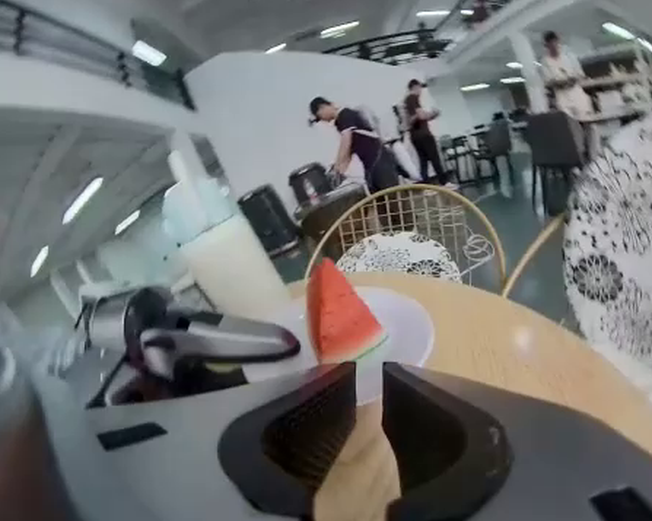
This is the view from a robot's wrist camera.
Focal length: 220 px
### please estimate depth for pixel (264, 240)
roughly 3314mm

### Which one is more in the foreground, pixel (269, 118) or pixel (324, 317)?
pixel (324, 317)

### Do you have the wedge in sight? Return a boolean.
true

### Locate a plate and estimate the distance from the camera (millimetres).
(413, 323), 158mm

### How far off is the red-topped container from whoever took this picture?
I don't see a red-topped container.

